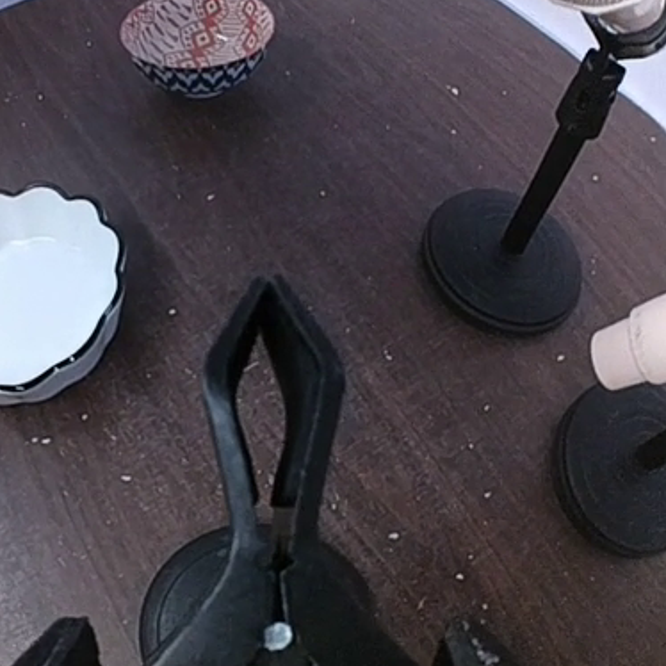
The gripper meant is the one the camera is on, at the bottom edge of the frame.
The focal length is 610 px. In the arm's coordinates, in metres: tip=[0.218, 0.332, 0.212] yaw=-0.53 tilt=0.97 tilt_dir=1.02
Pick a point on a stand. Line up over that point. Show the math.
Stand: pixel (631, 463)
Going straight down, the gripper lands at: (259, 657)
Offset right in the picture ≈ 0.211 m
Offset up in the picture ≈ 0.082 m
Picture right, in the arm's axes = (cos(yaw), sin(yaw)) = (cos(-0.53), sin(-0.53)) = (0.863, -0.506)
Picture up, in the arm's axes = (-sin(yaw), cos(yaw)) = (0.506, 0.863)
Move = offset right · picture right + offset up · picture up = 0.211 · (0.863, -0.506) + 0.082 · (0.506, 0.863) = (0.224, -0.036) m
Target = tip + move = (0.218, 0.332) + (0.224, -0.036) = (0.442, 0.296) m
Length of the move = √(0.224² + (-0.036)²) = 0.227 m
Lined up before moving (within 0.02 m)? 0.227 ≥ 0.02, so no
